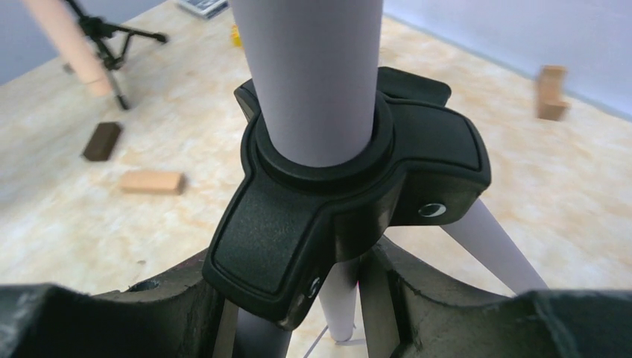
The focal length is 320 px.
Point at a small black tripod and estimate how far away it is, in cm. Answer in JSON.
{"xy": [99, 30], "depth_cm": 45.2}
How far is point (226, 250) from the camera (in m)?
0.07
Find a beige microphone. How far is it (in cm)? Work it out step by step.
Pixel: (77, 56)
Edges: (59, 51), (84, 33)
Span in pixels = √((84 - 59)² + (51 - 33)²) = 31 px
True span ≈ 3.5 cm
Depth = focal length × true span / span in pixels = 320 × 3.5 / 31 = 36.1 cm
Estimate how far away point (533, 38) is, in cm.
43.7
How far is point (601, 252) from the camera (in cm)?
31.0
